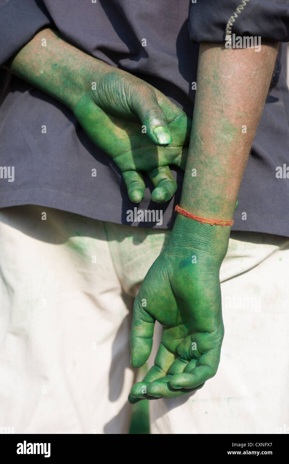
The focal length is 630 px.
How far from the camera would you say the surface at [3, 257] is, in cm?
about 77.7 cm

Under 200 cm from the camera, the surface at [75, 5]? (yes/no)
yes

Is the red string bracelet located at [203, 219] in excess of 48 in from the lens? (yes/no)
no

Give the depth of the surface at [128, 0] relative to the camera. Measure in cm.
about 68.0 cm

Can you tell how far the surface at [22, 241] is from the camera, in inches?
about 30.1 in

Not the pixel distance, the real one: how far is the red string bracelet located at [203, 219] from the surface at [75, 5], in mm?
about 289 mm

